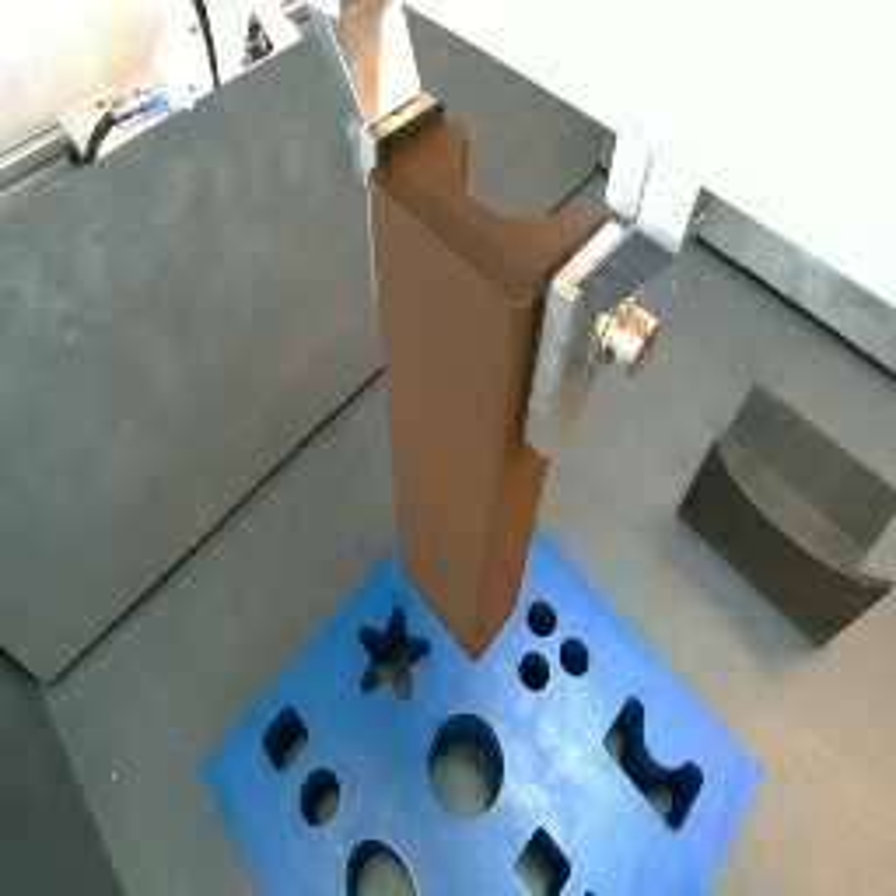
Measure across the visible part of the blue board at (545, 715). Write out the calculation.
Physical size: about 27.0 cm
Edges: (246, 715), (712, 715)
Size in the image = 712 - 246 = 466 px
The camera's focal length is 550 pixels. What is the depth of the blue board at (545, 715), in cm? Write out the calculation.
Distance from the camera = focal length * physical size / size in the image = 550 * 27.0 / 466 = 31.9 cm
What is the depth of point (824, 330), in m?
0.515
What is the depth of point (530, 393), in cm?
12.8
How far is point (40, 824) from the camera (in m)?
0.296
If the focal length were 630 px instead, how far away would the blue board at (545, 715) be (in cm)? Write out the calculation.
Distance from the camera = focal length * physical size / size in the image = 630 * 27.0 / 466 = 36.5 cm
